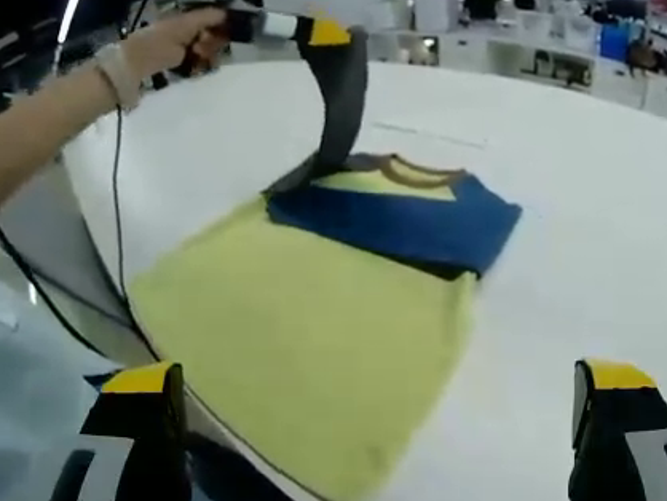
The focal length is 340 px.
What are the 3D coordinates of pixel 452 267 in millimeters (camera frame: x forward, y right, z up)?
(327, 119, -18)

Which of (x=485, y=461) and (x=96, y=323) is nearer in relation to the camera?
(x=485, y=461)

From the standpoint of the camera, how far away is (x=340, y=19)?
101.63 inches

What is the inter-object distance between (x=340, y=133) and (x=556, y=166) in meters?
0.373

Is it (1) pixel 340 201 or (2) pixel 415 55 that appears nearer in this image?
(1) pixel 340 201

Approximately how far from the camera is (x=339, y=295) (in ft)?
1.088

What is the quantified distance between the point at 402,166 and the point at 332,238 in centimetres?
19.2

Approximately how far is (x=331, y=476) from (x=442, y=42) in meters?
2.641

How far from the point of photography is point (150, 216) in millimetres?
514

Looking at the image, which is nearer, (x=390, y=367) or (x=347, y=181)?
(x=390, y=367)

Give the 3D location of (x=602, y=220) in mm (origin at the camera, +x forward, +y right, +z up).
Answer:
(341, 351, 31)

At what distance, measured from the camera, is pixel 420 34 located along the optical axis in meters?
2.190

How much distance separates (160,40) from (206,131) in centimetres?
62.5

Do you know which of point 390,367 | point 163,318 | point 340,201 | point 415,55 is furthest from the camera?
point 415,55

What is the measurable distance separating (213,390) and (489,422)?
225mm

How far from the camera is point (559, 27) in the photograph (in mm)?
1547

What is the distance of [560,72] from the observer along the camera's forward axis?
3.242 meters

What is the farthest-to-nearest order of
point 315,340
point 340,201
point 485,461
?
point 340,201 → point 315,340 → point 485,461

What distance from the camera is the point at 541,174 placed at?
1.463 feet

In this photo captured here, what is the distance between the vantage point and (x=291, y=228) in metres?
0.430

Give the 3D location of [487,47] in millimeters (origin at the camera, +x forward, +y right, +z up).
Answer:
(1884, 1053, 1428)

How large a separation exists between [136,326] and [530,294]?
0.425 metres

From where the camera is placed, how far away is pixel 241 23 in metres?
0.255
